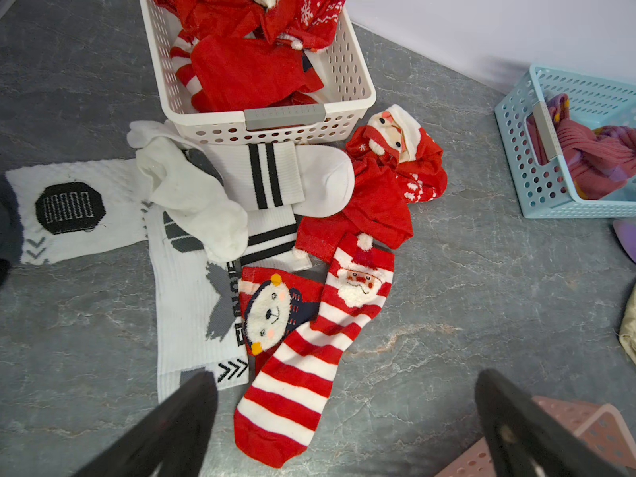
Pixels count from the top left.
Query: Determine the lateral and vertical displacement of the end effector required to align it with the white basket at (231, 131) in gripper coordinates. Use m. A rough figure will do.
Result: Left: 0.11 meters / up: 0.05 meters.
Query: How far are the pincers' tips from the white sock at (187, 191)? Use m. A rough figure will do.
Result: 0.23 meters.
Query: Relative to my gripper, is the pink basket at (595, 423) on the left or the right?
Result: Right.
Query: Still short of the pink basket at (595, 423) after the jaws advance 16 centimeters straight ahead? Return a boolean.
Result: False
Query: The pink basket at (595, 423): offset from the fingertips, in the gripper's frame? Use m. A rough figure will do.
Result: Right: 0.27 meters / down: 0.20 meters / forward: 0.10 meters.
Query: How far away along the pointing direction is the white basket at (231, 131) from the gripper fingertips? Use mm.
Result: 228 millimeters.
